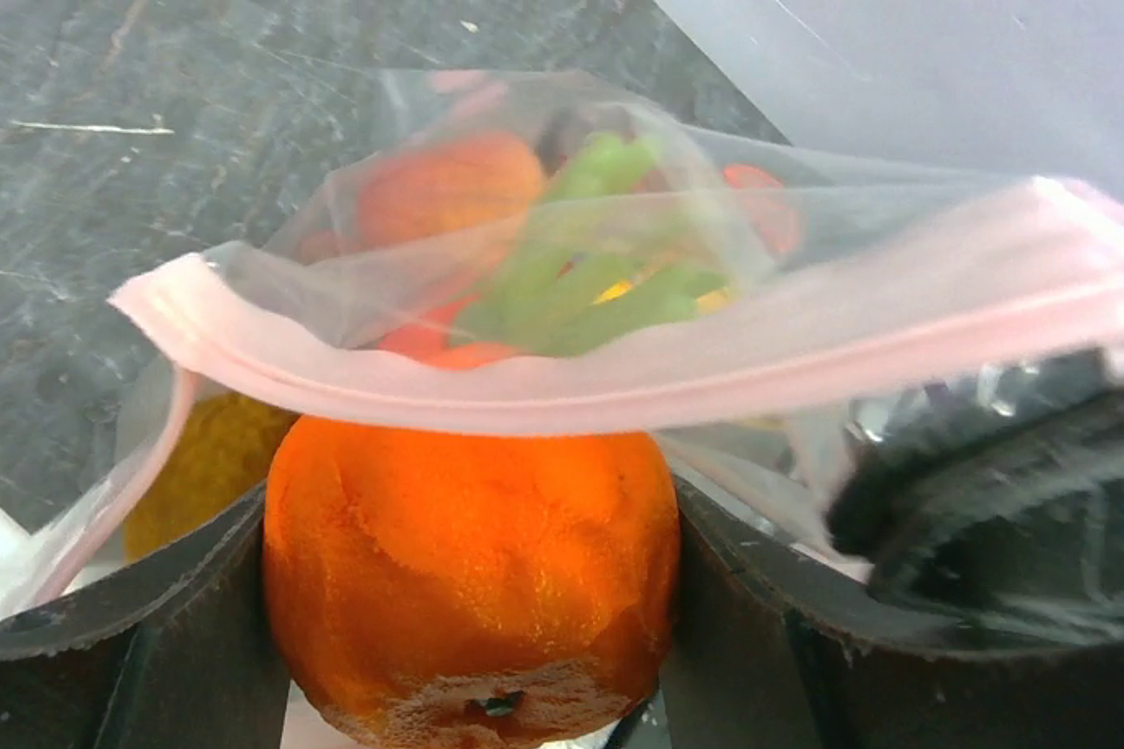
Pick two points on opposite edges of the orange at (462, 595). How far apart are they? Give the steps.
Actual size ~ 6.0 cm
Edge pixels: (264, 585), (670, 607)
Apparent size = sqrt((670 - 264)**2 + (607 - 585)**2) = 407 px
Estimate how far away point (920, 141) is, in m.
0.51
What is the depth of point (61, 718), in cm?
5.6
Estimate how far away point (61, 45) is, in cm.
35.0
